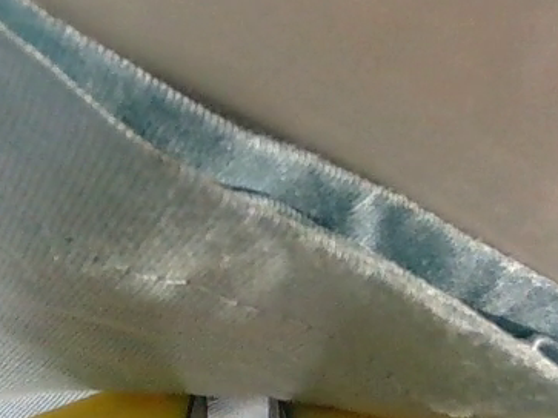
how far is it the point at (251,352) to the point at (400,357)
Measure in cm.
2 cm
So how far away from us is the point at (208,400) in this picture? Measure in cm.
9 cm
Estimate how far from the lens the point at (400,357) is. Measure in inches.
3 in
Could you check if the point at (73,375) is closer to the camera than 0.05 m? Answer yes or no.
no
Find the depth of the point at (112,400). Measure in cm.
8 cm
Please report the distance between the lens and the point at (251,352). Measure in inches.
3 in
